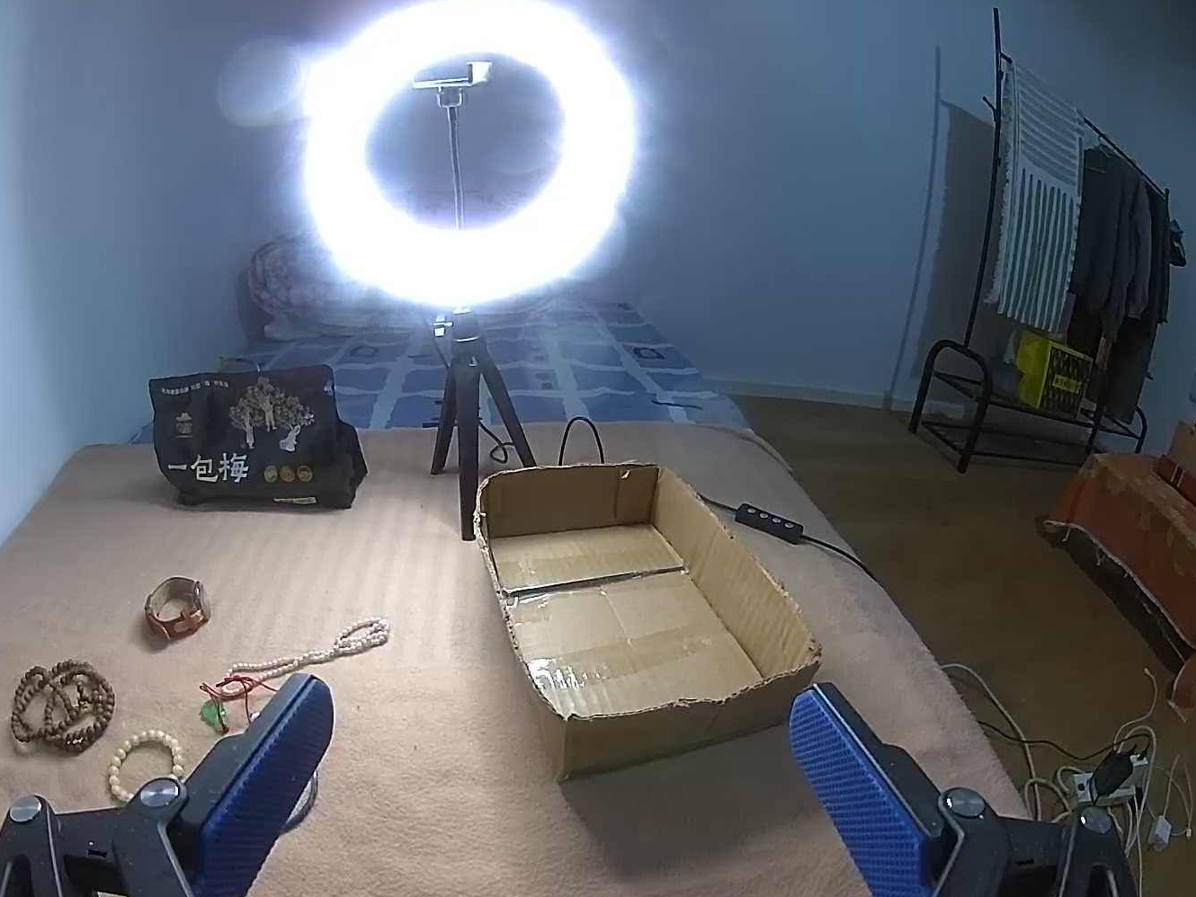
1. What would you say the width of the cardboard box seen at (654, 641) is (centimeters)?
roughly 18.2 centimeters
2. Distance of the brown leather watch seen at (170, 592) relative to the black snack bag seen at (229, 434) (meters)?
The distance is about 0.182 meters.
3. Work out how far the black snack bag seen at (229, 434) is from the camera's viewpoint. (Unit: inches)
It's about 19.3 inches away.
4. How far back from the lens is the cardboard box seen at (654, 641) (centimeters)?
Close to 38.1 centimeters.
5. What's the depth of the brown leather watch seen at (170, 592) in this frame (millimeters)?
About 385 millimeters.
